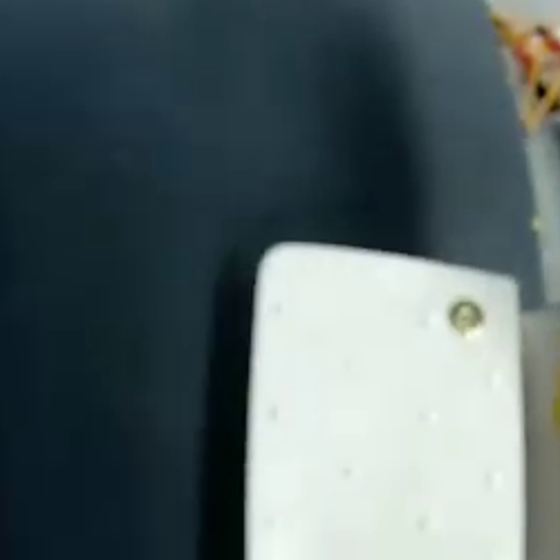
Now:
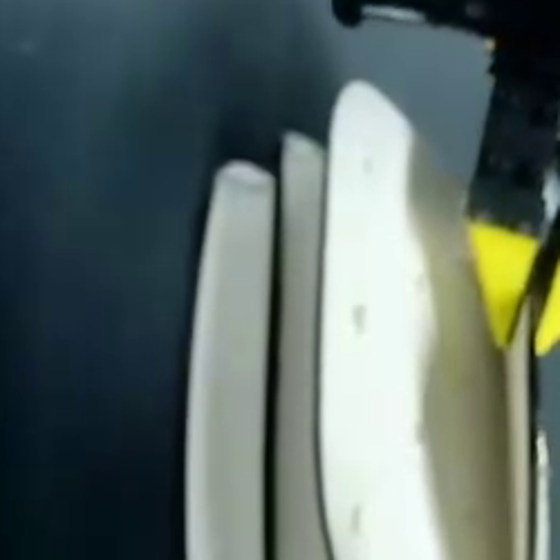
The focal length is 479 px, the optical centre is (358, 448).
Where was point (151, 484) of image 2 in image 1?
[204, 444]
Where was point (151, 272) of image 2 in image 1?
[209, 318]
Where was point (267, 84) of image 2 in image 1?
[289, 168]
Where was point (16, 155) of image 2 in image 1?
[124, 241]
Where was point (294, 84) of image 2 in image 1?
[310, 164]
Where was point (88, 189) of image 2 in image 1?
[170, 265]
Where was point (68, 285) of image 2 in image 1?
[161, 327]
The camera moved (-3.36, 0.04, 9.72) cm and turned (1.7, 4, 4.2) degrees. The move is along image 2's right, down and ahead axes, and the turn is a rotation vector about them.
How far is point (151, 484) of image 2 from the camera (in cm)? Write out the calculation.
In image 1: (204, 444)
Lens distortion: too large to triangulate
Depth ~ 12.4 cm
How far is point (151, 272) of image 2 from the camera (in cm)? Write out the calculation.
In image 1: (209, 318)
Lens distortion: too large to triangulate
Depth ~ 12.9 cm
